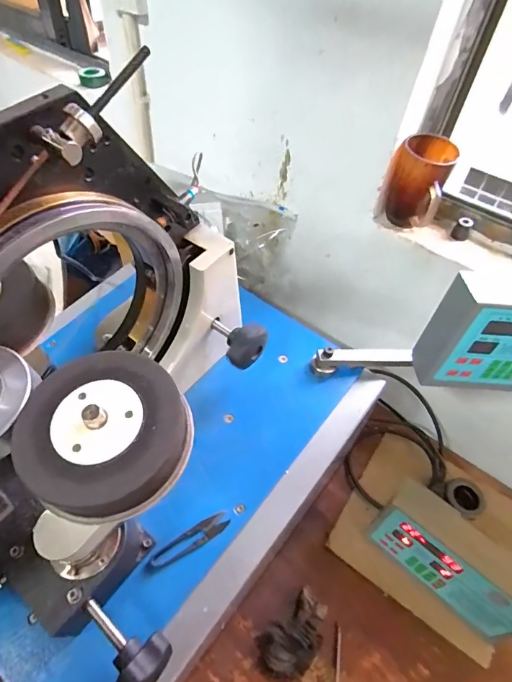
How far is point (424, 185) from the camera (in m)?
0.584
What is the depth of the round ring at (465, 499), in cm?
70.4
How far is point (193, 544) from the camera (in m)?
0.472
